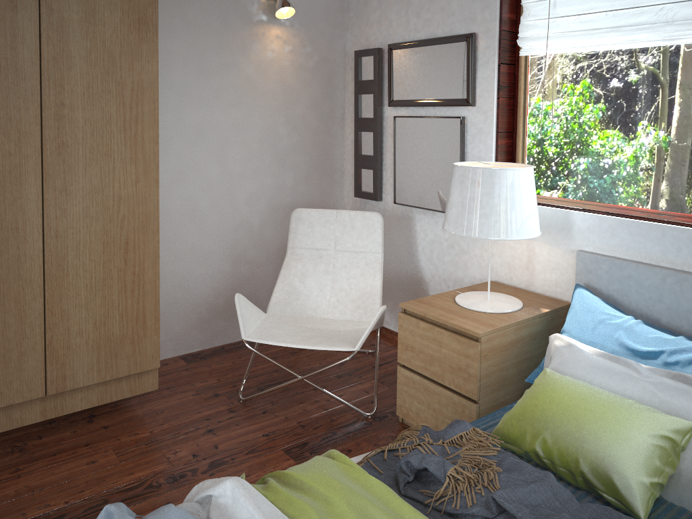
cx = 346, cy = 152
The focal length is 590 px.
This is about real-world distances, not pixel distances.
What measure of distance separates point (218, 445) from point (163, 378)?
71cm

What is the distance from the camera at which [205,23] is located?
3.15m

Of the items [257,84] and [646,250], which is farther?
[257,84]

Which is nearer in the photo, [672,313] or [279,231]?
[672,313]

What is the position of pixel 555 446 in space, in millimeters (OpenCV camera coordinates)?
(579, 810, 1626)

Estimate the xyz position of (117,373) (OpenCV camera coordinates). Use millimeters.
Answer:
(-923, 891, 2379)

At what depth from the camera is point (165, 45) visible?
3.03 metres

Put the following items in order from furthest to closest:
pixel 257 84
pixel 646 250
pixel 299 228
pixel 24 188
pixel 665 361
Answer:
pixel 257 84, pixel 299 228, pixel 646 250, pixel 24 188, pixel 665 361

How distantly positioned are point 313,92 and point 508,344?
1.93 meters

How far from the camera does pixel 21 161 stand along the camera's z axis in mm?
2127

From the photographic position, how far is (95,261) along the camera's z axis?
2302 millimetres

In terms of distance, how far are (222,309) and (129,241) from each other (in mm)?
1084

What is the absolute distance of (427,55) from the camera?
313 cm

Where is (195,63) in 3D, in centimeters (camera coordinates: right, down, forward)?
(-80, -47, 314)

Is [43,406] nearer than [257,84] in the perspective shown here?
Yes

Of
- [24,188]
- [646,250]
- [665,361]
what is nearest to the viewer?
[665,361]

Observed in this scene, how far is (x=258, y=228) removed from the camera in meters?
3.42

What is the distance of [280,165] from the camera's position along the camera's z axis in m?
3.49

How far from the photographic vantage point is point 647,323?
2.15 meters

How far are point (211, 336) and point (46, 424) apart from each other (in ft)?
3.19

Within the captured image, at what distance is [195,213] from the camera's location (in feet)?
10.4

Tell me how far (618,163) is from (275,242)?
1928 mm

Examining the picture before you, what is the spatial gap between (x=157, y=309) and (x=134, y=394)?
369 millimetres
